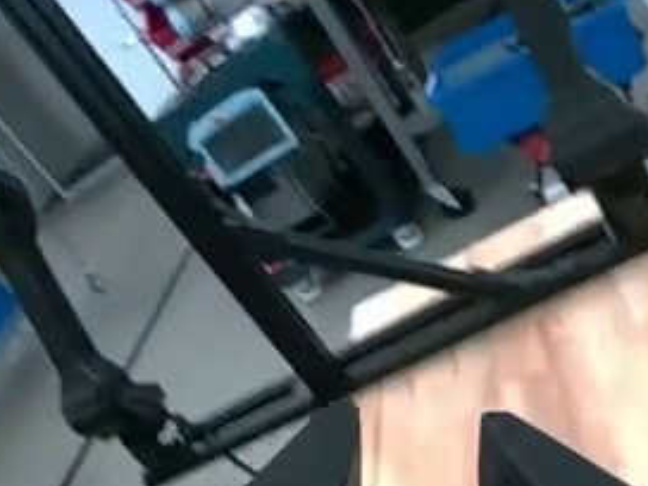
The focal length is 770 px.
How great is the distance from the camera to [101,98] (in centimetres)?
70.4

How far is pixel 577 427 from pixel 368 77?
84.98 inches

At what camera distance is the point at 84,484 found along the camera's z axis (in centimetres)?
284.8

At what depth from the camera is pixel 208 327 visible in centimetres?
328.3

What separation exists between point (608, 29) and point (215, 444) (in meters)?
1.562

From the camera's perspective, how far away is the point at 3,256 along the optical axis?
0.792 m

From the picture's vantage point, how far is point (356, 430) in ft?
0.312

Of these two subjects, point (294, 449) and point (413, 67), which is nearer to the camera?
point (294, 449)

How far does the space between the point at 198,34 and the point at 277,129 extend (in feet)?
1.276

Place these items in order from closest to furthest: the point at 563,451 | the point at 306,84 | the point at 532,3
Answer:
the point at 563,451 < the point at 532,3 < the point at 306,84

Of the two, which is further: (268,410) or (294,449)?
(268,410)

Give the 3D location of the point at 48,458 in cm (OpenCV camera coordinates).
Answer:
(-116.9, 91.8, 324.0)

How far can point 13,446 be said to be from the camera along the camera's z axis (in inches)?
142.49

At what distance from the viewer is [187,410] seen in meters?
2.774

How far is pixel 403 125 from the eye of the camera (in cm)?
267.9

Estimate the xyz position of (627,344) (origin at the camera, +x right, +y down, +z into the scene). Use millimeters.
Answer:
(256, 85, 634)

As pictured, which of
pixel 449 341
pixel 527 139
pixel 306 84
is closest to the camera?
pixel 449 341

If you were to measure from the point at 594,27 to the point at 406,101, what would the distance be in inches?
37.47

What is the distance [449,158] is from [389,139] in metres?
0.246

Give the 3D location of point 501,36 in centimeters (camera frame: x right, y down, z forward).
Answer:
(50.8, -58.4, 223.1)

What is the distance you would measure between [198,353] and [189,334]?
244 mm

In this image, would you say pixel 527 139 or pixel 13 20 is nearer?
pixel 13 20

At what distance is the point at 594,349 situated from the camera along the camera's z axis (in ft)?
2.147
